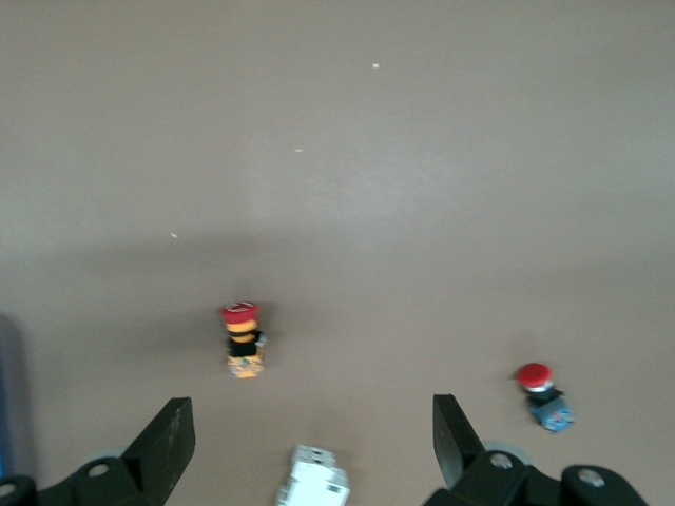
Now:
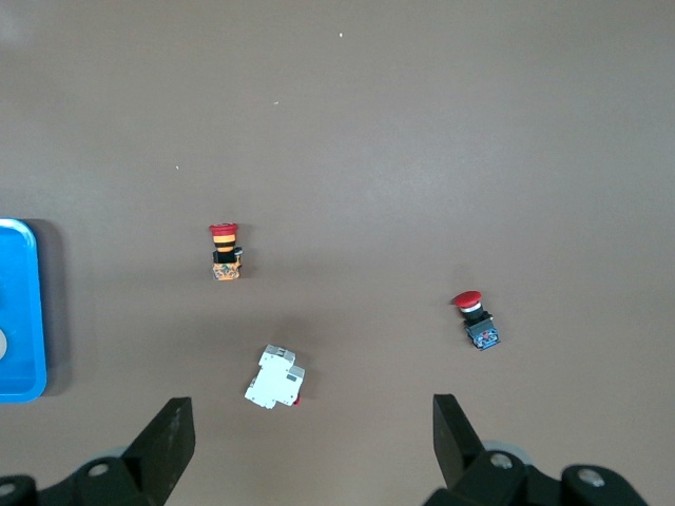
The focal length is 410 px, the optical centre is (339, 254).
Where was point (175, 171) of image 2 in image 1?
[171, 240]
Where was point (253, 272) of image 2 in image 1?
[278, 360]
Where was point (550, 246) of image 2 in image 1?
[618, 305]
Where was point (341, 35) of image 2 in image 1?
[375, 66]
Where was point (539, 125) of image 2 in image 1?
[606, 169]
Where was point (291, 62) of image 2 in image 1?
[315, 100]
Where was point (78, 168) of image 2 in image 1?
[39, 241]
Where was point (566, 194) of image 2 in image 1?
[636, 246]
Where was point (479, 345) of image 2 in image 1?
[550, 428]
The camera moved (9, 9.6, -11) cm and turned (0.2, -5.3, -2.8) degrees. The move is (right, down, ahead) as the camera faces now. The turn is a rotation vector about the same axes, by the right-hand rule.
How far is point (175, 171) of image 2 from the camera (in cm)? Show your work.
Match in image 1: (171, 240)
Lens distortion: small
Corrected for the turn = (171, 240) rotated by (-0.2, 5.3, 2.8) degrees = (215, 235)
Parallax in y = 235 - 171 = 64 px
Pixels from centre = 235 - 254 = -19 px
Depth = (focal length * move down - pixels from centre * move ahead) / parallax = (410 * 9.6 - (-19) * (-11)) / 64 = (3936 - 209) / 64 = 3727 / 64 = 58.2 cm
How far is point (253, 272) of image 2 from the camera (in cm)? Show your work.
Match in image 1: (278, 360)
Lens distortion: small
Corrected for the turn = (278, 360) rotated by (-0.2, 5.3, 2.8) degrees = (311, 358)
Parallax in y = 358 - 272 = 86 px
Pixels from centre = 358 - 254 = 104 px
Depth = (focal length * move down - pixels from centre * move ahead) / parallax = (410 * 9.6 - 104 * (-11)) / 86 = (3936 - (-1144)) / 86 = 5080 / 86 = 59.1 cm
